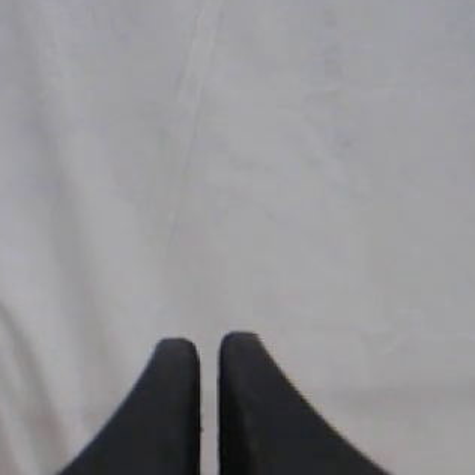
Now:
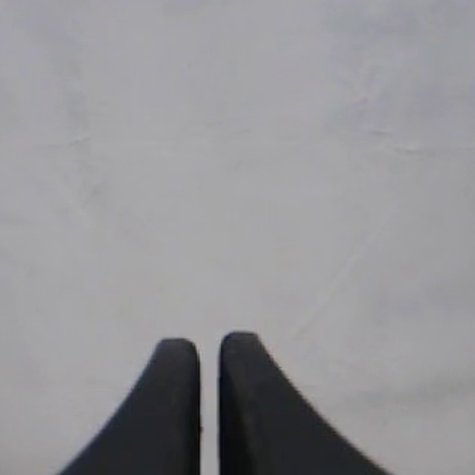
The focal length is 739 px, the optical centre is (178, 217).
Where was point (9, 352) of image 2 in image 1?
[259, 295]
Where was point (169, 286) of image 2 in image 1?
[421, 242]
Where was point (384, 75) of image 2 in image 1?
out of view
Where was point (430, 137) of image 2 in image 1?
out of view
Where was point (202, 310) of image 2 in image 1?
[457, 268]
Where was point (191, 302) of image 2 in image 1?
[446, 260]
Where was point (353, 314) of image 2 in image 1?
out of view
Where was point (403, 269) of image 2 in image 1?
out of view
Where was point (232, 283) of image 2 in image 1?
out of view
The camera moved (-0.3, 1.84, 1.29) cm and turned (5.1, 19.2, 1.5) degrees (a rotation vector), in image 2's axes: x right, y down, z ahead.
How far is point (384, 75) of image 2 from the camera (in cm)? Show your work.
Same point in image 1: out of view, so can't triangulate
Depth ≈ 72.9 cm
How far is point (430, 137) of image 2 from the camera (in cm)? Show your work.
Same point in image 1: out of view, so can't triangulate
Depth ≈ 74.0 cm
